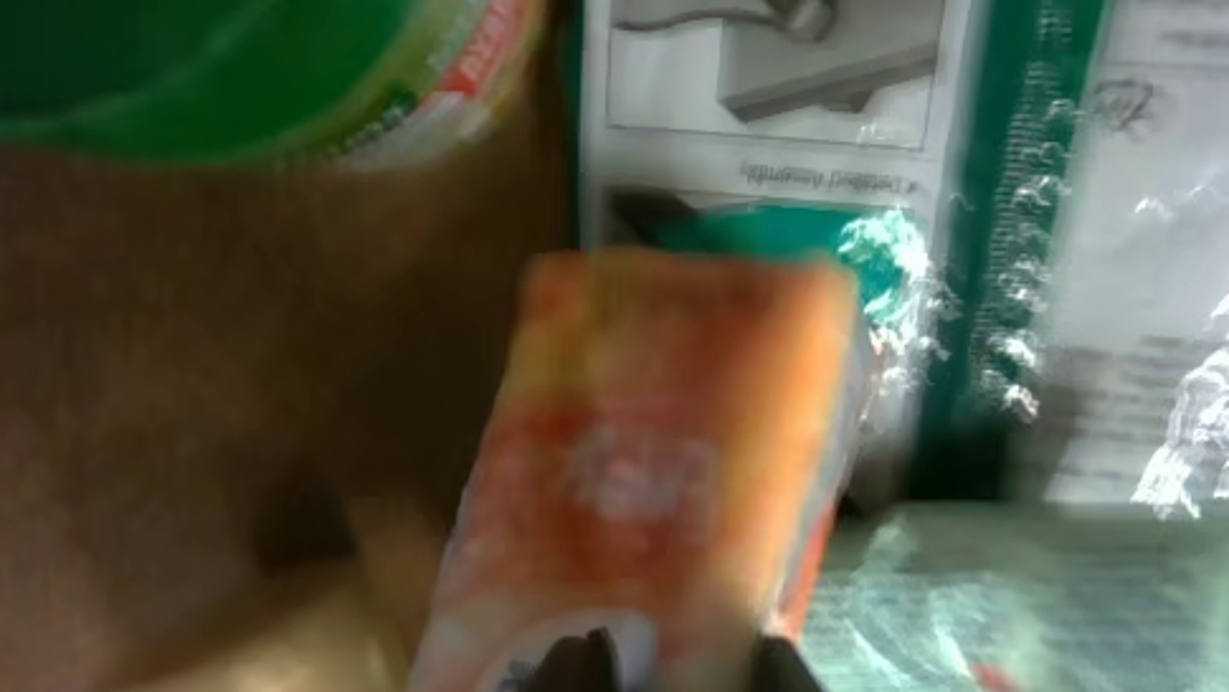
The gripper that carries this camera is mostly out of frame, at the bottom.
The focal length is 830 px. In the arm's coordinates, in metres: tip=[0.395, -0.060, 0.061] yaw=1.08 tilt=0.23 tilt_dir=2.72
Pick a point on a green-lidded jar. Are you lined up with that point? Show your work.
Green-lidded jar: pixel (145, 44)
Where the gripper would land: (657, 684)
Gap right in the image ≈ -0.041 m
Gap up in the image ≈ 0.066 m
Image right, in the arm's axes = (cos(yaw), sin(yaw)) = (cos(1.08), sin(1.08)) = (0.471, 0.882)
Image up, in the arm's axes = (-sin(yaw), cos(yaw)) = (-0.882, 0.471)
Move = gap right · image right + gap up · image up = -0.041 · (0.471, 0.882) + 0.066 · (-0.882, 0.471) = (-0.078, -0.005) m
New position = tip + move = (0.395, -0.060) + (-0.078, -0.005) = (0.317, -0.065) m
Distance to move = √((-0.078)² + (-0.005)²) = 0.078 m
Lined up (within 0.02 m)? 0.078 ≥ 0.02, so no
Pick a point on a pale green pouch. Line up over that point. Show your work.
Pale green pouch: pixel (1047, 647)
Where the gripper would land: (657, 684)
Gap right in the image ≈ 0.058 m
Gap up in the image ≈ -0.011 m (measured in the arm's xy plane; from this camera angle, the point appears above the landing spot)
Image right, in the arm's axes = (cos(yaw), sin(yaw)) = (cos(1.08), sin(1.08)) = (0.471, 0.882)
Image up, in the arm's axes = (-sin(yaw), cos(yaw)) = (-0.882, 0.471)
Move = gap right · image right + gap up · image up = 0.058 · (0.471, 0.882) + (-0.011) · (-0.882, 0.471) = (0.037, 0.046) m
New position = tip + move = (0.395, -0.060) + (0.037, 0.046) = (0.432, -0.014) m
Distance to move = √(0.037² + 0.046²) = 0.059 m
Lined up to begin with (within 0.02 m)? 0.059 ≥ 0.02, so no
